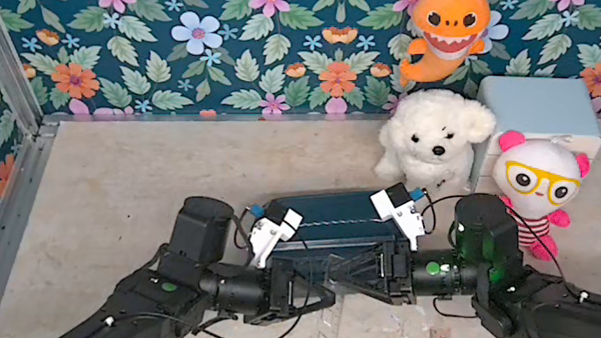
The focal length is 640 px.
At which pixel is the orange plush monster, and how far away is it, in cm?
(452, 16), 98.7 cm
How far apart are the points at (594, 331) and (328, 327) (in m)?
0.309
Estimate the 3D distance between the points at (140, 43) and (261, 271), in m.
0.569
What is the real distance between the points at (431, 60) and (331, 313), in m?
0.490
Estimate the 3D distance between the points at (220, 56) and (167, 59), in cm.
9.7
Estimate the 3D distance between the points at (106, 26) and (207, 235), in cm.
58.2
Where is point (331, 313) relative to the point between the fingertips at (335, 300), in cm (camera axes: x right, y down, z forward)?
-0.5, 1.6, 0.0
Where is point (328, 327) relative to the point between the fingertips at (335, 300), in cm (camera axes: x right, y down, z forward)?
-0.9, 3.2, -1.2
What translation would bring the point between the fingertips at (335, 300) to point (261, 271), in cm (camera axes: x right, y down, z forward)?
-8.9, -4.2, -3.9
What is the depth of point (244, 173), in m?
1.146
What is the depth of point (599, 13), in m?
1.097
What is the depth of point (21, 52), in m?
1.149
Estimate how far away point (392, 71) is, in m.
1.187
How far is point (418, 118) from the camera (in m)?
0.959
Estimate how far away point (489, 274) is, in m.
0.708
